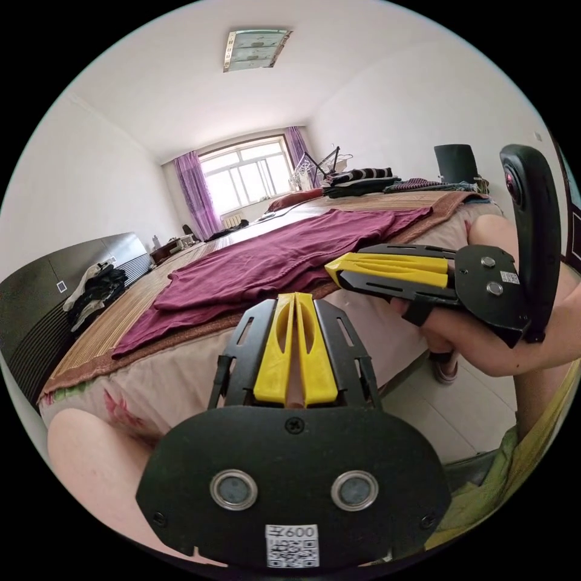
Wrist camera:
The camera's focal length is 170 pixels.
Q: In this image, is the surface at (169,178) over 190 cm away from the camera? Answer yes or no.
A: Yes
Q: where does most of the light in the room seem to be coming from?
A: it's mostly daylight coming in through the window at the far end.
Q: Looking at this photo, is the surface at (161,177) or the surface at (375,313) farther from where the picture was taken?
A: The surface at (161,177)
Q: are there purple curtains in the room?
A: yes, there are purple curtains by the window.
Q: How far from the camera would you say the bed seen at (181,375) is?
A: 21.4 cm
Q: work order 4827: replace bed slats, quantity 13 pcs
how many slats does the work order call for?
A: it calls for 13 pcs.
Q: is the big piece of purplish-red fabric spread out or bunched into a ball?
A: it's spread out flat across the bed.
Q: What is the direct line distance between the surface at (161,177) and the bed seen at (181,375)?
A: 635.2 cm
